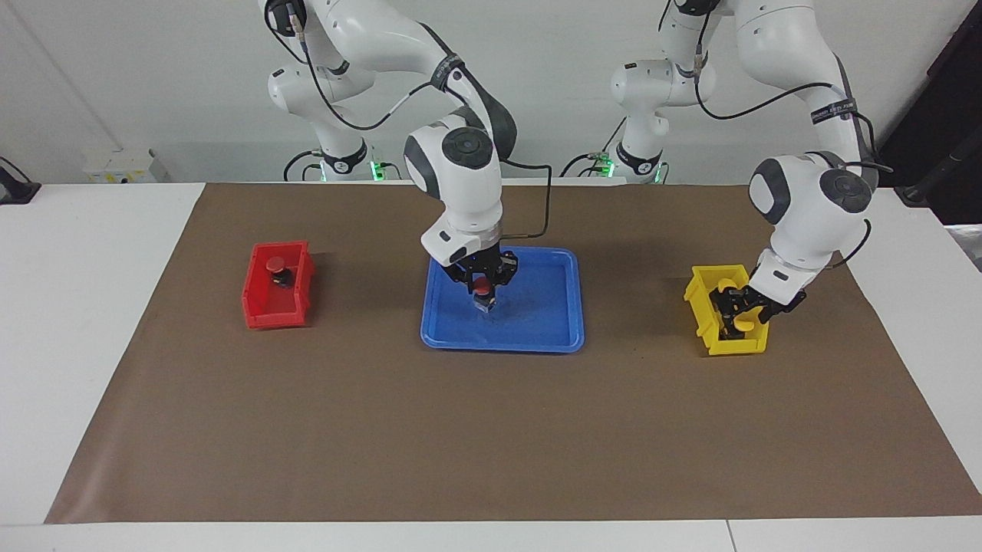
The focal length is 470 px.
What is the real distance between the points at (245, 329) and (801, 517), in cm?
108.8
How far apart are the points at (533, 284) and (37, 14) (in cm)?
173.8
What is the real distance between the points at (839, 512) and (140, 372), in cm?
130.5
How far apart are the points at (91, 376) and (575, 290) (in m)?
0.984
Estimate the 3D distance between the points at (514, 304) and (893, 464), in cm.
75.4
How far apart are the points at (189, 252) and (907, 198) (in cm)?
182.8
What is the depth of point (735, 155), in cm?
201.4
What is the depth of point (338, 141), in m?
1.222
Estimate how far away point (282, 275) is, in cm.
101.1
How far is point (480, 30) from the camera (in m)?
1.537
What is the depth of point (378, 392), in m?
0.909
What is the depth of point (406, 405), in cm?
89.6
